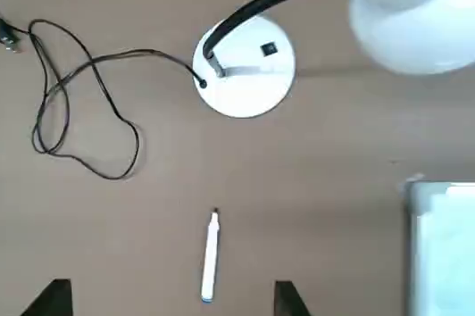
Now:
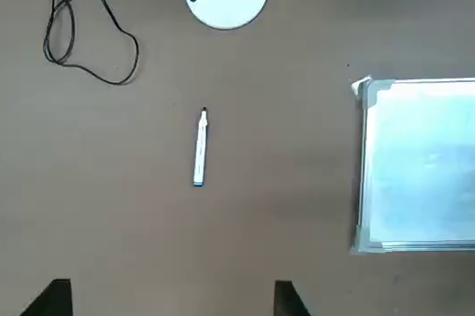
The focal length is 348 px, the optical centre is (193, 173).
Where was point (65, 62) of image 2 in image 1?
[57, 151]
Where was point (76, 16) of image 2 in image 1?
[71, 101]
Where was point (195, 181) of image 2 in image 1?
[204, 296]
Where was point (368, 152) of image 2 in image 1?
[419, 269]
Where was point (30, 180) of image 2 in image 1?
[13, 284]
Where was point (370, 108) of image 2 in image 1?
[422, 214]
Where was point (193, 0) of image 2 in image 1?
[203, 86]
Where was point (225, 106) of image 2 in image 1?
[240, 207]
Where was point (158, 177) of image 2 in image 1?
[159, 287]
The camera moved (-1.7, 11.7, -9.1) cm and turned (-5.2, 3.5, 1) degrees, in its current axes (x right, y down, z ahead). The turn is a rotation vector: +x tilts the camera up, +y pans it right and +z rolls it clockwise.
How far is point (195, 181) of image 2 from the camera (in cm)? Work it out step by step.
In image 1: (204, 296)
Lens distortion: small
With the camera's turn undone = (204, 296) rotated by (5.2, -3.5, -1) degrees = (185, 261)
Parallax in y = 261 - 181 = 80 px
Pixels from centre = 261 - 173 = 88 px
Depth = (focal length * move down - pixels from centre * move ahead) / parallax = (348 * 11.7 - 88 * (-9.1)) / 80 = (4071.6 - (-800.8)) / 80 = 4872.4 / 80 = 60.9 cm
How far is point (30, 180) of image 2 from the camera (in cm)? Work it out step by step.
In image 1: (13, 284)
Lens distortion: small
With the camera's turn undone = (13, 284) rotated by (5.2, -3.5, -1) degrees = (-8, 256)
Parallax in y = 256 - 180 = 76 px
Pixels from centre = 256 - 173 = 83 px
Depth = (focal length * move down - pixels from centre * move ahead) / parallax = (348 * 11.7 - 83 * (-9.1)) / 76 = (4071.6 - (-755.3)) / 76 = 4826.9 / 76 = 63.5 cm
